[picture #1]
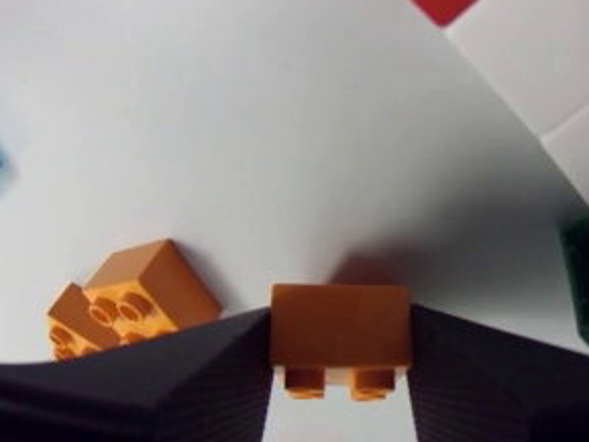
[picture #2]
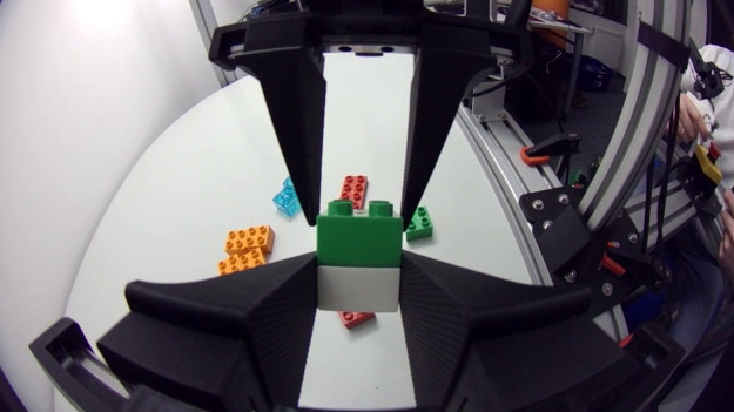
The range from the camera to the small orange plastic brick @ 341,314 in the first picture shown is 4.1 inches.
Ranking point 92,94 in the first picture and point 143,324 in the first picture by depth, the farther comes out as point 143,324 in the first picture.
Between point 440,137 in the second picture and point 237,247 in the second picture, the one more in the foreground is point 440,137 in the second picture.
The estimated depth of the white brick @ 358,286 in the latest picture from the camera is 4.0 inches.
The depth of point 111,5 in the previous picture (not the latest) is 3.7 inches.
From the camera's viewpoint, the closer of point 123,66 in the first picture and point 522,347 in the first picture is point 522,347 in the first picture.
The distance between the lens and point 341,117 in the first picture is 3.7 inches.
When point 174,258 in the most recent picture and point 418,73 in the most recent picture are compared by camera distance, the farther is point 174,258 in the most recent picture.
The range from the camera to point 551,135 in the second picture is 57.5 inches.
